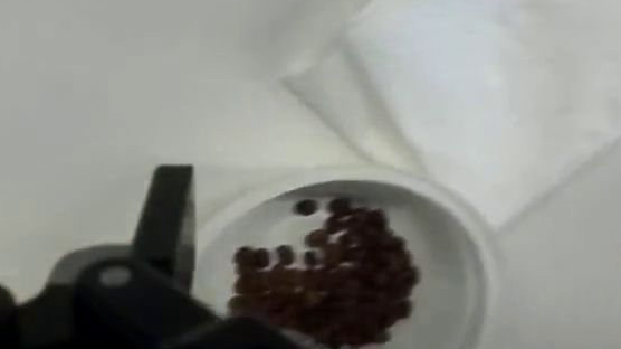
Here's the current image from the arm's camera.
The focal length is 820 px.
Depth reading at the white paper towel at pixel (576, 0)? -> 371mm
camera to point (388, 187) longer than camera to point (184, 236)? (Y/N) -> Y
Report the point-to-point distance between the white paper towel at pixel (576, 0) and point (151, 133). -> 200mm
